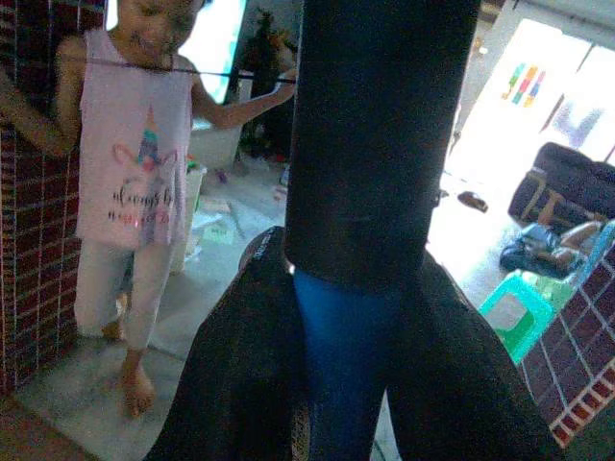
> Could you estimate how far the spot at pixel (370,349) is from the camera, in centimeters?
7 cm
> Which is farther away in this picture, the spot at pixel (319,304) or the spot at pixel (50,135)?
the spot at pixel (50,135)
> Is the spot at pixel (203,343) less than 2.4 cm out from the lens?
no
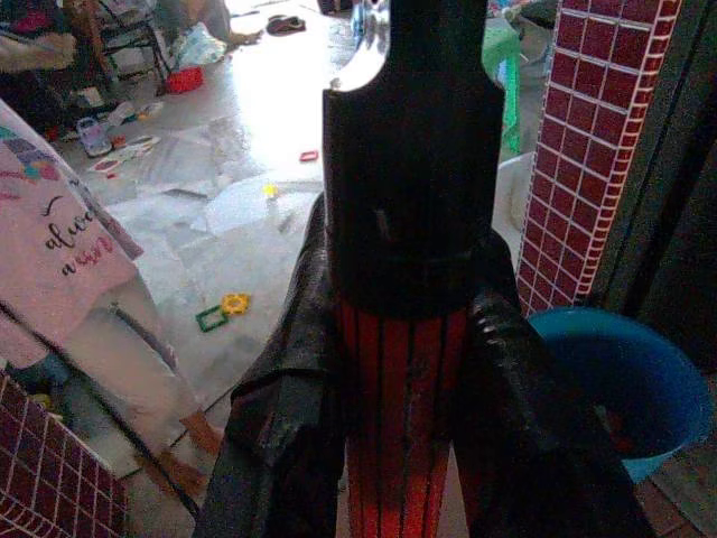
> Could you estimate how far the spot at pixel (371,495) is from the camera, in centimeters?
9 cm
> Which is farther away in this picture, the spot at pixel (325,385) or the spot at pixel (206,341)?
the spot at pixel (206,341)
> Is the spot at pixel (529,225) less than 100 cm out from the lens?
yes
